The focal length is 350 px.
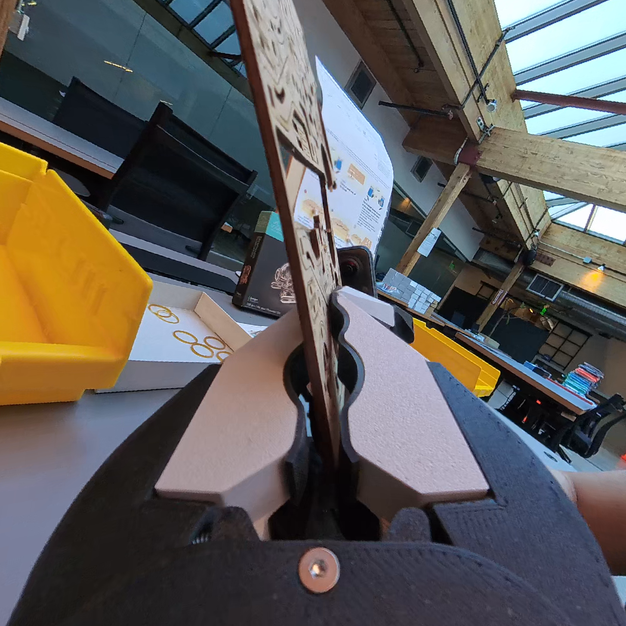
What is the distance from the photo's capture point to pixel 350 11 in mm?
4271

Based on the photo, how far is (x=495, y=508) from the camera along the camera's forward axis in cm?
5.8

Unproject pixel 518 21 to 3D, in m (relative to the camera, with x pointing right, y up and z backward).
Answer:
(2.492, 3.485, -4.223)

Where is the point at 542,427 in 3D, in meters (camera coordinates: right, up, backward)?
(1.567, -0.788, -2.243)

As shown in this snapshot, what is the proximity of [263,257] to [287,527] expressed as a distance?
53.7 centimetres

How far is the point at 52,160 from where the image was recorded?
152.9cm

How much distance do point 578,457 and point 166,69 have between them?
6.18 metres

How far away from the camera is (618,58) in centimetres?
440.8

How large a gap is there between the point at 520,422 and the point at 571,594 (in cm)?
275.7

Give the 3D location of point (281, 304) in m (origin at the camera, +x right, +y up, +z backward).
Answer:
(-0.057, 0.013, -0.659)

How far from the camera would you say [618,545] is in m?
0.30

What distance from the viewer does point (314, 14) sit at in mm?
4094

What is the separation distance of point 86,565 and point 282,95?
0.347 ft

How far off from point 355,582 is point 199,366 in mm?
294

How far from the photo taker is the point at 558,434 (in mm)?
2074

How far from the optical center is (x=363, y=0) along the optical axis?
410.6cm

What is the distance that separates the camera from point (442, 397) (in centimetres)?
8.2

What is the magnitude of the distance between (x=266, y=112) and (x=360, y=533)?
11.1 centimetres
